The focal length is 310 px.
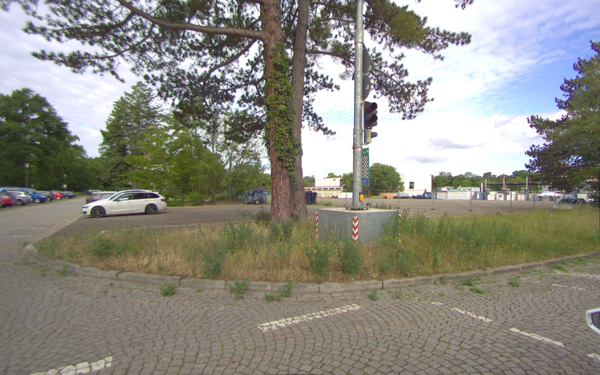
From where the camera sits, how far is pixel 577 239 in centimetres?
948

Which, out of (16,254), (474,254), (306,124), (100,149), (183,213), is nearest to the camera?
(474,254)

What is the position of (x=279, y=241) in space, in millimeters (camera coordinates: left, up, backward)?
(532, -1159, -7226)

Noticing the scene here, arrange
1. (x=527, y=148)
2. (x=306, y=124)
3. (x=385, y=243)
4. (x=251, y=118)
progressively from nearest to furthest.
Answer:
(x=385, y=243) → (x=251, y=118) → (x=306, y=124) → (x=527, y=148)

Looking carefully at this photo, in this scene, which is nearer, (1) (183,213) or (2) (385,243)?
(2) (385,243)

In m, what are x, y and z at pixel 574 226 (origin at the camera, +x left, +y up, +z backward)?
(-8.80, -1.14, -9.94)

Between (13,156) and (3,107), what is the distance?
38.1ft

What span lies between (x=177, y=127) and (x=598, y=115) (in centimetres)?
4069

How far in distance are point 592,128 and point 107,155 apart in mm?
91715

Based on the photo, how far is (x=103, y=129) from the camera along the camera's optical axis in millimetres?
79615

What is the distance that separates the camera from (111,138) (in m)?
78.3

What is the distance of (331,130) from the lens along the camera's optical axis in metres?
16.9

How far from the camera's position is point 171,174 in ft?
88.8

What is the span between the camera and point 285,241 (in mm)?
7167

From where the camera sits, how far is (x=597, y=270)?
651 cm

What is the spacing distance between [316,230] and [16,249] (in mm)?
7825

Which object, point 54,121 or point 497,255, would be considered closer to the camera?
point 497,255

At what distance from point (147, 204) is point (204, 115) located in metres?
8.16

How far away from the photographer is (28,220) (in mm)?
15445

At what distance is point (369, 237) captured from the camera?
21.7 feet

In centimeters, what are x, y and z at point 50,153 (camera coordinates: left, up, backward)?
(6501, 896, -7948)

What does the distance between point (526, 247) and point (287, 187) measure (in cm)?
654

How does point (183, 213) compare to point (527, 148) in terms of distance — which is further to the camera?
point (527, 148)
